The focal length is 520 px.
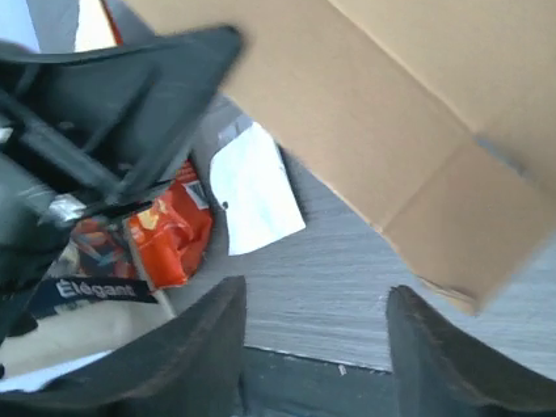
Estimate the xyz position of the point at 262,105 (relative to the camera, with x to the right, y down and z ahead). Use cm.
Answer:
(-0.6, -4.3, 21.9)

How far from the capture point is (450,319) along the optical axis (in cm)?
31.6

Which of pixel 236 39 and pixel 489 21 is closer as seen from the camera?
pixel 489 21

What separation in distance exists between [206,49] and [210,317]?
0.462ft

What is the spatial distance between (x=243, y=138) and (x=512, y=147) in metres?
0.275

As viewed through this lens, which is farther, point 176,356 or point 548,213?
point 548,213

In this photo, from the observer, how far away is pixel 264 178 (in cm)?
42.1

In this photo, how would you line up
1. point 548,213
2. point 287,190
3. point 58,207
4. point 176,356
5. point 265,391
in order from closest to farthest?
point 176,356 → point 548,213 → point 58,207 → point 287,190 → point 265,391

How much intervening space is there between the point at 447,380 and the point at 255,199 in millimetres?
365

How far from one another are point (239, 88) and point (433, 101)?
0.264ft

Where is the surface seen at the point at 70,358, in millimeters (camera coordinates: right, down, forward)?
(-213, 155, 540)

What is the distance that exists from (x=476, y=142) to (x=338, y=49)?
67 mm

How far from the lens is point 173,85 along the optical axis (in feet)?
0.727

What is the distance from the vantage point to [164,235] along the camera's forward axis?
504 mm

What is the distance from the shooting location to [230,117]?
447 mm

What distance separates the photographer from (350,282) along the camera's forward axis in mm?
378

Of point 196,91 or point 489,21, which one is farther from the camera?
point 196,91

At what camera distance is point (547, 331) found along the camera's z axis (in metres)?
0.266

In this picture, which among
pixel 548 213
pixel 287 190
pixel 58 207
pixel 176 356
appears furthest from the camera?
pixel 287 190

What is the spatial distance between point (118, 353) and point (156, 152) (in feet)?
0.457

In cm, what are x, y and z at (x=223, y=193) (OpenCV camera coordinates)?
(-4.9, -1.3, 47.3)

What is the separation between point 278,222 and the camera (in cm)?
41.9

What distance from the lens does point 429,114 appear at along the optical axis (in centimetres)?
20.1
